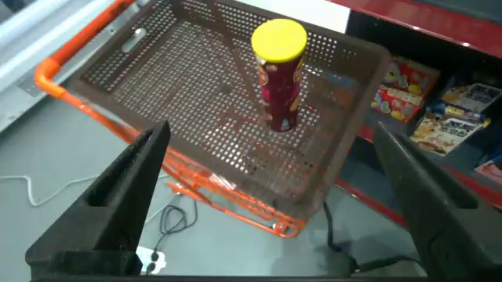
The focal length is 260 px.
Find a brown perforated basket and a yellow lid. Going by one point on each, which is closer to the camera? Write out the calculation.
Brown perforated basket: pixel (157, 70), depth ≈ 63.0 cm
Yellow lid: pixel (279, 40), depth ≈ 34.4 cm
Depths: 34.4 < 63.0
Answer: yellow lid
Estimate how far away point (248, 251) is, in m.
1.17
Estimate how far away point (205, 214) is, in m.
1.23
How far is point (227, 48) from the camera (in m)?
0.63
